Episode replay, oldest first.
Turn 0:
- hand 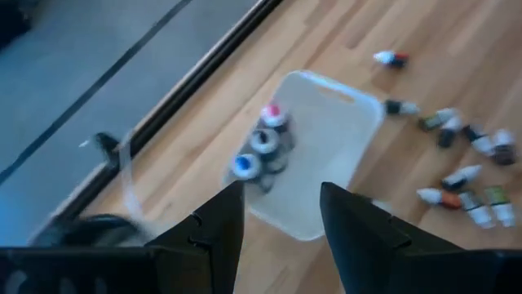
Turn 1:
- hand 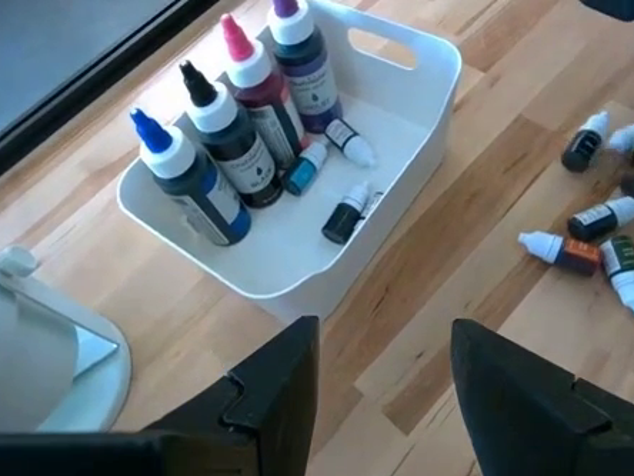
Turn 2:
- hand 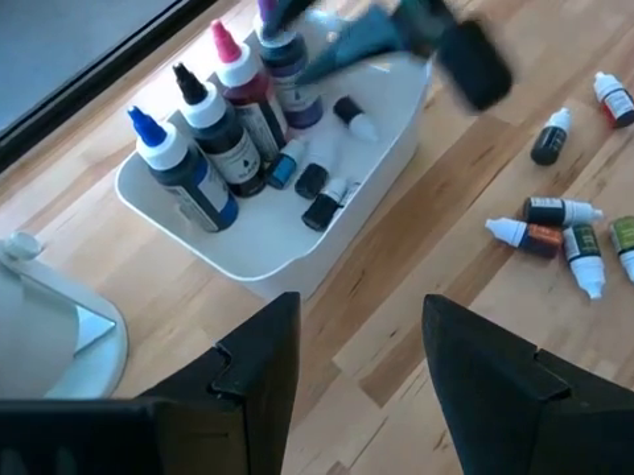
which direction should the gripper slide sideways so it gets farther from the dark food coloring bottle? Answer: Left
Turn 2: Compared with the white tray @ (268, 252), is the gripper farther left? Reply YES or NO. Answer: NO
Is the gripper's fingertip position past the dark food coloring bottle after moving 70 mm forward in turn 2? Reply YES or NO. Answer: NO
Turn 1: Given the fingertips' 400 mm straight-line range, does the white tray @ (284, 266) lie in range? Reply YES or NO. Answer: YES
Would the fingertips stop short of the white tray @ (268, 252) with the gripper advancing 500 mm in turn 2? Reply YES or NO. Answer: NO
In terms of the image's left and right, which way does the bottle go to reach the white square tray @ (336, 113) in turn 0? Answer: Left
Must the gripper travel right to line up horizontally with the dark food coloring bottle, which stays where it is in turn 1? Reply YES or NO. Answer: NO
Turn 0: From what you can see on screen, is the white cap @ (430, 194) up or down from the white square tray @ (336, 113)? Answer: Down
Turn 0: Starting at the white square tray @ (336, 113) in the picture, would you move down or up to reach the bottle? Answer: Down
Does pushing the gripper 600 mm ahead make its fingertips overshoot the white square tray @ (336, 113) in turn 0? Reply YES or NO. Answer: YES
